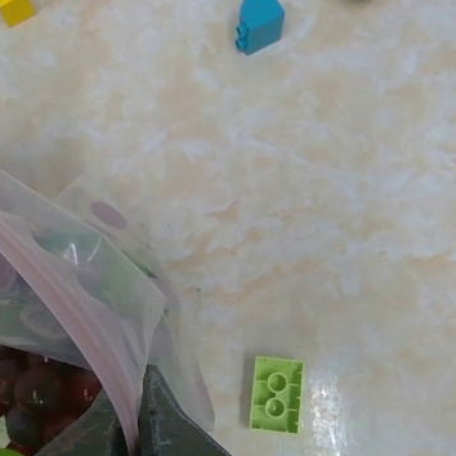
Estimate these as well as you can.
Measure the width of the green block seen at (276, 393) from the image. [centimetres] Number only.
3.3
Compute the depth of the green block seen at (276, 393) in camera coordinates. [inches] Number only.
14.2
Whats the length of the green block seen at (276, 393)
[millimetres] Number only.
48
